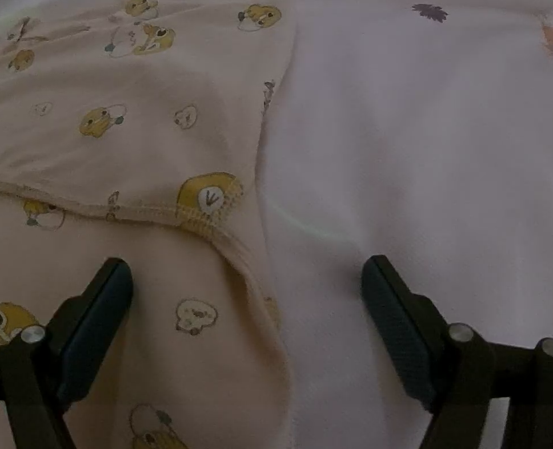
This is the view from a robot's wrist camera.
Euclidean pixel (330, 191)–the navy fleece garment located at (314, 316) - Navy fleece garment not found
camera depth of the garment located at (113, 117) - 151 millimeters
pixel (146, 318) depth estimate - 110 millimeters
